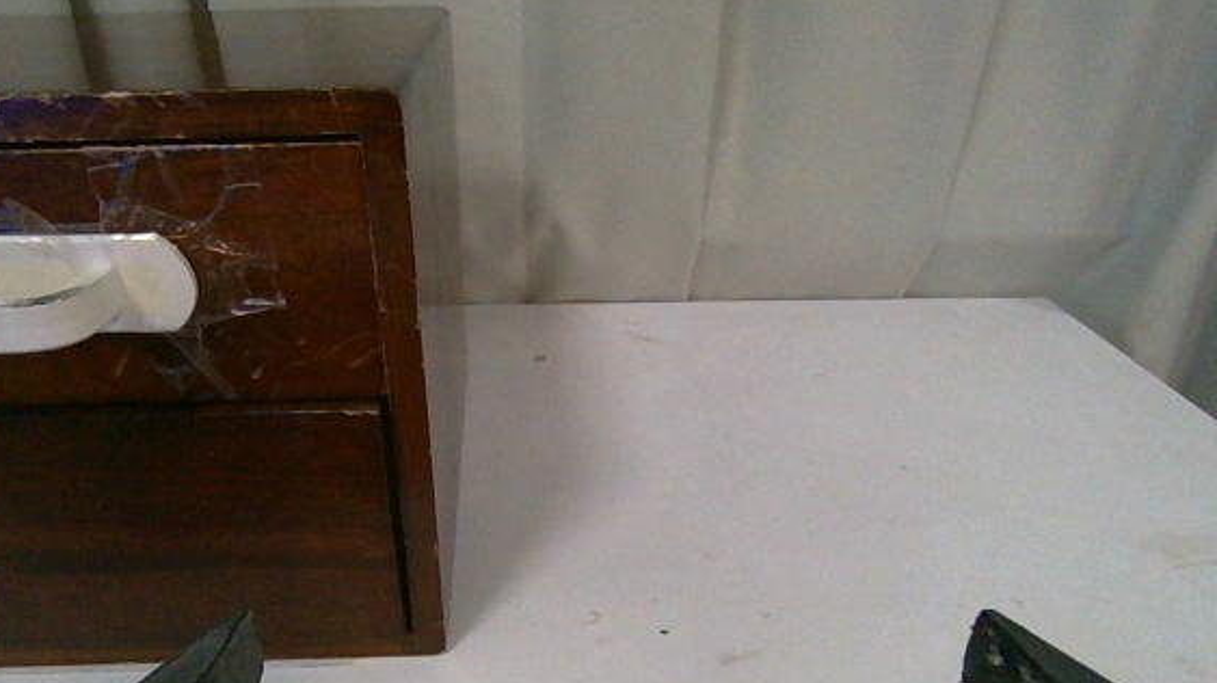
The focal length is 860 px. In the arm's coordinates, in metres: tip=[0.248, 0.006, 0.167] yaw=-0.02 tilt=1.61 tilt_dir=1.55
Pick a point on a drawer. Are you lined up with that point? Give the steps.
Drawer: pixel (57, 534)
Spot straight below the gripper: below the image
Gap right in the image ~ -0.176 m
Gap up in the image ~ 0.173 m
Image right, in the arm's axes = (cos(yaw), sin(yaw)) = (cos(-0.02), sin(-0.02)) = (1.000, -0.020)
Image up, in the arm's axes = (-sin(yaw), cos(yaw)) = (0.020, 1.000)
Move = gap right * image right + gap up * image up = -0.176 * (1.000, -0.020) + 0.173 * (0.020, 1.000) = (-0.173, 0.177) m
Goal = tip + move = (0.248, 0.006) + (-0.173, 0.177) = (0.075, 0.183) m
Distance to move = sqrt((-0.173)**2 + 0.177**2) = 0.248 m
Lined up (within 0.02 m)? 0.248 >= 0.02, so no
